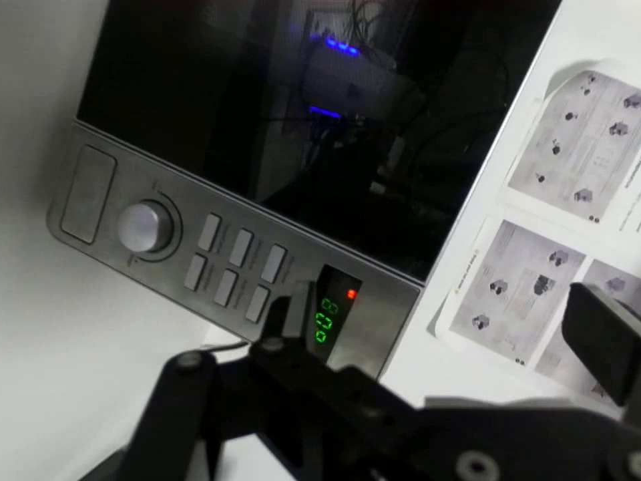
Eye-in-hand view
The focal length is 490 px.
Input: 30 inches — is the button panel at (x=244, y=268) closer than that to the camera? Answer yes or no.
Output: yes
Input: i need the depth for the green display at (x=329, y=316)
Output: It's about 10.7 inches away.
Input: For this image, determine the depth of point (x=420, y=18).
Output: It's roughly 9.3 inches from the lens.
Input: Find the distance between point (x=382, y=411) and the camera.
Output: Looks like 3.4 inches.
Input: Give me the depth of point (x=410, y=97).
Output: About 9.5 inches from the camera.
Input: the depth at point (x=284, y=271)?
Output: The camera is 10.9 inches from point (x=284, y=271).
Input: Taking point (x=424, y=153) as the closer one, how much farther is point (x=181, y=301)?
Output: Estimated 2.3 inches.
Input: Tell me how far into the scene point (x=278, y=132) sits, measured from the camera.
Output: Estimated at 10.6 inches.
